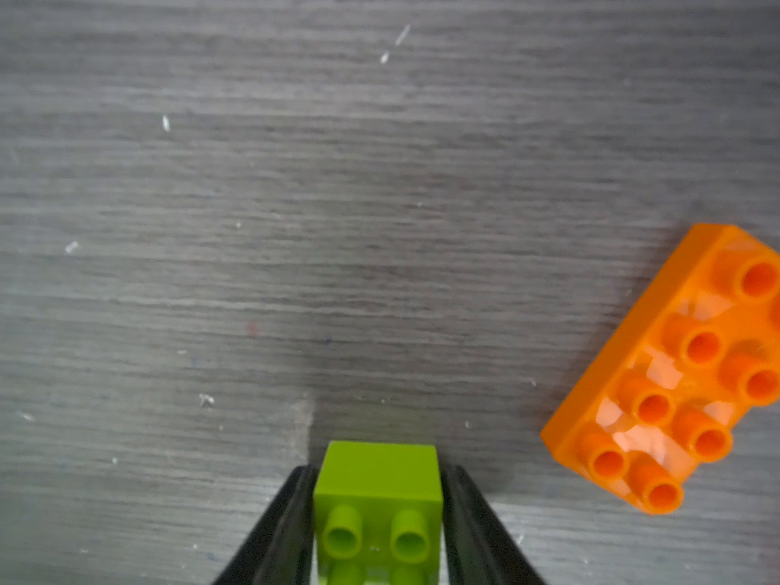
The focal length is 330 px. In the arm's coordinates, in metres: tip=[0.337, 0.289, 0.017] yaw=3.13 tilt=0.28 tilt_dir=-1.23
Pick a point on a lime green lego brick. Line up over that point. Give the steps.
Lime green lego brick: at (378, 486)
Where the gripper would land: (392, 481)
Error right in the image: about -0.002 m
Error up in the image: about 0.009 m
Image right, in the arm's axes = (cos(yaw), sin(yaw)) = (cos(3.13), sin(3.13)) = (-1.000, 0.012)
Image up, in the arm's axes = (-sin(yaw), cos(yaw)) = (-0.012, -1.000)
Move = error right * image right + error up * image up = -0.002 * (-1.000, 0.012) + 0.009 * (-0.012, -1.000) = (0.002, -0.009) m
New position = tip + move = (0.337, 0.289) + (0.002, -0.009) = (0.339, 0.280) m
Length of the move = sqrt(0.002^2 + (-0.009)^2) = 0.009 m
Lined up already (within 0.02 m)? 0.009 < 0.02, so yes
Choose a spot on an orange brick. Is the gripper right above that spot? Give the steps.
Orange brick: at (694, 370)
Where the gripper would land: (392, 481)
Error right in the image: about 0.072 m
Error up in the image: about 0.038 m
Image right, in the arm's axes = (cos(yaw), sin(yaw)) = (cos(3.13), sin(3.13)) = (-1.000, 0.012)
Image up, in the arm's axes = (-sin(yaw), cos(yaw)) = (-0.012, -1.000)
Move = error right * image right + error up * image up = 0.072 * (-1.000, 0.012) + 0.038 * (-0.012, -1.000) = (-0.072, -0.037) m
New position = tip + move = (0.337, 0.289) + (-0.072, -0.037) = (0.265, 0.252) m
Length of the move = sqrt((-0.072)^2 + (-0.037)^2) = 0.081 m
Lined up (within 0.02 m)? 0.081 >= 0.02, so no
